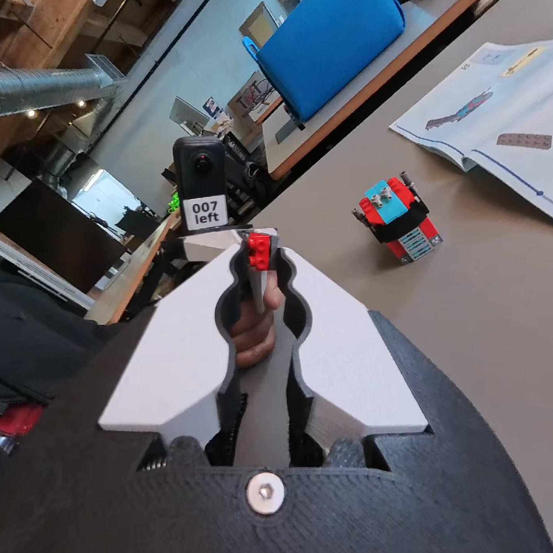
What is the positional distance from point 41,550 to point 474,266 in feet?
0.74

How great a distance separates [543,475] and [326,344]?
0.364 ft

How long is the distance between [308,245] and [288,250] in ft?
0.81

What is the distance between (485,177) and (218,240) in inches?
8.15

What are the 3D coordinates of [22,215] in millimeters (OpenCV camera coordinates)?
(-1650, -395, 2008)

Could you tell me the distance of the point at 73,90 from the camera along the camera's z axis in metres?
4.15

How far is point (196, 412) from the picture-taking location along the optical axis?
0.07m

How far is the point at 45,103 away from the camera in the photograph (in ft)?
12.31

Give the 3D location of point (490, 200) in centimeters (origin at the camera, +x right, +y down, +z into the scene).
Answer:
(14.9, -5.3, 22.6)

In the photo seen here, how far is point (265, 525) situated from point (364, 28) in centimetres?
121.8

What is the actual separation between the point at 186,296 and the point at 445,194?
245 mm

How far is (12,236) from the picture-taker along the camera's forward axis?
1.99 m

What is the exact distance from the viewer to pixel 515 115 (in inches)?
9.87

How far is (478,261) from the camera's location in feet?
0.66

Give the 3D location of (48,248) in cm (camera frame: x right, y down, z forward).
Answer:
(-151.0, -18.1, 205.2)

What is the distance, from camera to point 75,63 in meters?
4.66

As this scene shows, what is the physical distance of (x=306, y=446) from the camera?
0.20 metres

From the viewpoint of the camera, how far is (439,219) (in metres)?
0.25
